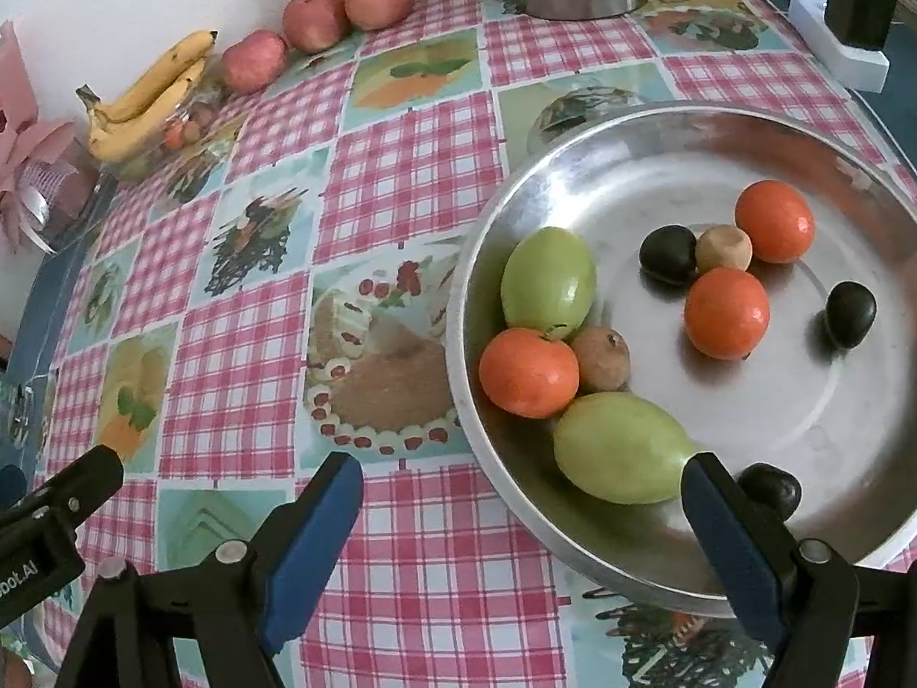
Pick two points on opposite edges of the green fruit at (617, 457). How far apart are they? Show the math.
Physical span ≈ 3.7 cm
Opposite edges: (601, 498), (642, 399)
Span in the image = √((642 − 601)² + (498 − 399)²) = 107 px
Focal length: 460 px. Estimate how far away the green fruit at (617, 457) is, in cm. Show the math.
Distance = focal length × physical span ÷ span in the image = 460 × 3.7 ÷ 107 = 15.9 cm
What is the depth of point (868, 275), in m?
0.18
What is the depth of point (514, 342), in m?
0.16
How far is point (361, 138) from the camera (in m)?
0.30
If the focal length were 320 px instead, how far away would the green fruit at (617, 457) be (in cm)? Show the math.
Distance = focal length × physical span ÷ span in the image = 320 × 3.7 ÷ 107 = 11.1 cm
